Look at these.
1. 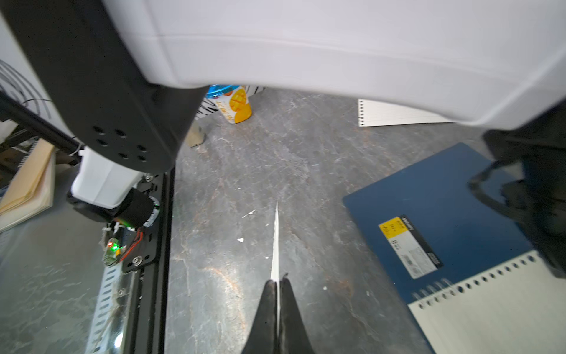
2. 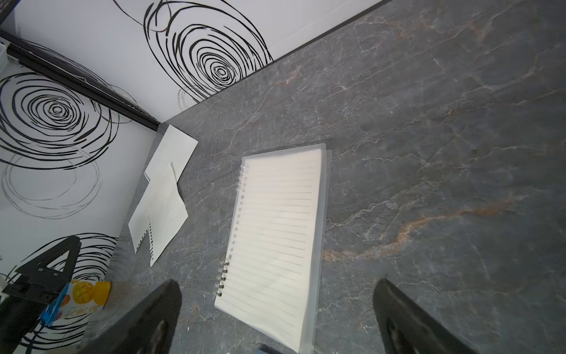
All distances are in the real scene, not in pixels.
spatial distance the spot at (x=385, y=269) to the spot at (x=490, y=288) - 2.6 inches
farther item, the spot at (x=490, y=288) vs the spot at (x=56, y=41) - The spot at (x=56, y=41)
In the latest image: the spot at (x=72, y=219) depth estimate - 23.3 inches
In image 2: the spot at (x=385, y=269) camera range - 7.1 inches
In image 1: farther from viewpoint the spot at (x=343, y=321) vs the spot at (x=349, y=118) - The spot at (x=349, y=118)
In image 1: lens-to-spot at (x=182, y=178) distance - 17.7 inches
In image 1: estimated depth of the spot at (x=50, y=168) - 21.3 inches
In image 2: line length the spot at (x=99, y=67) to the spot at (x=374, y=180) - 31.5 inches
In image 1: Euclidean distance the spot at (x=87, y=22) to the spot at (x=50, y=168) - 29.1 inches
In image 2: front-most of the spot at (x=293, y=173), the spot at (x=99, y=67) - The spot at (x=293, y=173)
